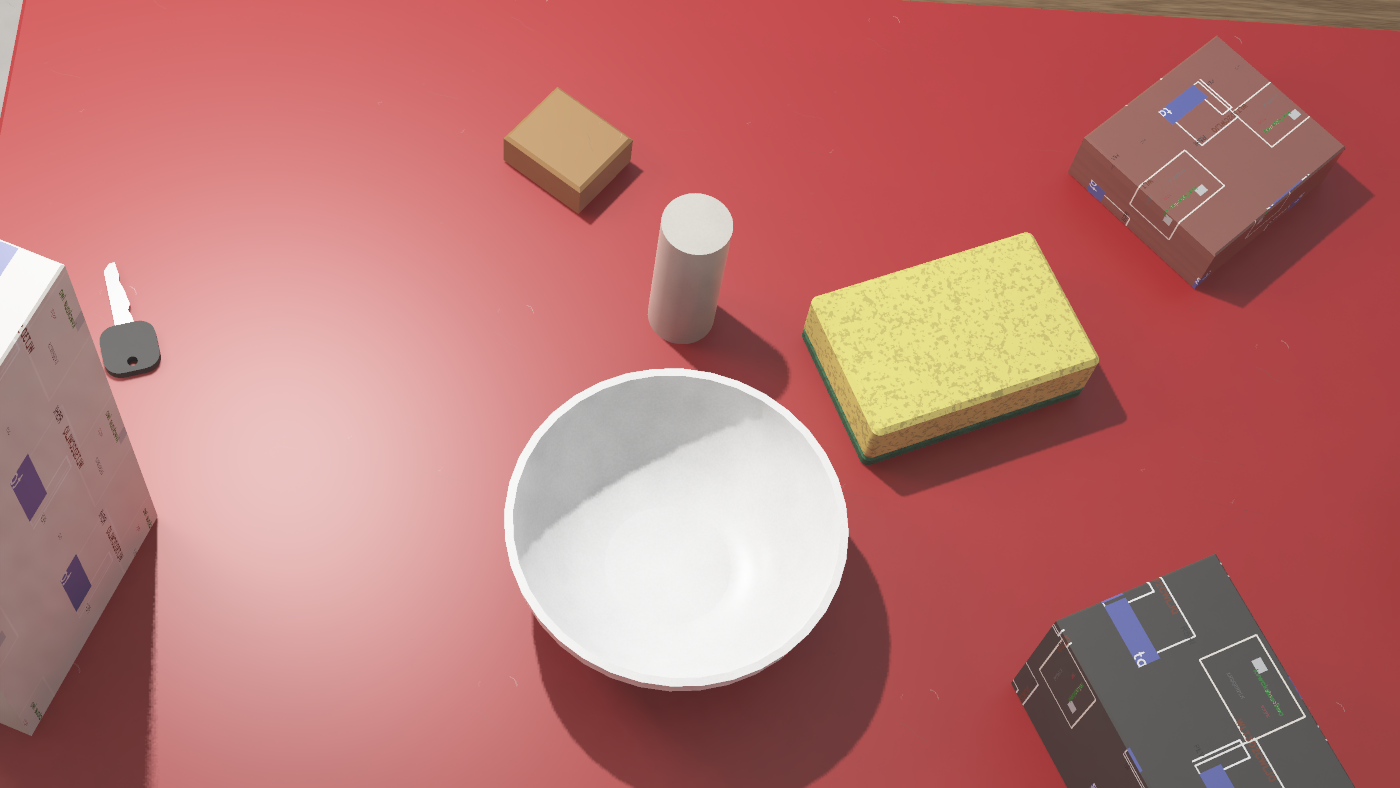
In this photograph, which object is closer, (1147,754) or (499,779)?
(1147,754)

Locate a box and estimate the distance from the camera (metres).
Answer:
(1205, 160), 0.817 metres

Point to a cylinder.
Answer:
(689, 267)

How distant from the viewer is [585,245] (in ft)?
2.630

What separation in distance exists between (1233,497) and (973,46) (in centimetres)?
23.0

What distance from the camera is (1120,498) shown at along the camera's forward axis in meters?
0.773

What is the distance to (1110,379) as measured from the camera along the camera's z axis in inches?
31.36

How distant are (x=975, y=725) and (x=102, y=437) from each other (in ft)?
1.064

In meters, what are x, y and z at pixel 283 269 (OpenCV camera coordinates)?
(-0.165, -0.049, 0.783)

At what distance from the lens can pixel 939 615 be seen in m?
0.743

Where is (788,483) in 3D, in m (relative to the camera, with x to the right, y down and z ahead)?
(0.033, 0.033, 0.736)

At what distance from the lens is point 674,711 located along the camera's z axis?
2.350 ft

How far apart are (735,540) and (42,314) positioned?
0.279 meters

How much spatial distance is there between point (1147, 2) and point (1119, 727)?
0.705 meters

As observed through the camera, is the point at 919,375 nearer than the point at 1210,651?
No

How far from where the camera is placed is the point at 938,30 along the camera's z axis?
0.869 m

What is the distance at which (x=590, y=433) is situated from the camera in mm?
735

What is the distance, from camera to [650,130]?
0.830m

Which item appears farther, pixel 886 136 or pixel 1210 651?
pixel 886 136
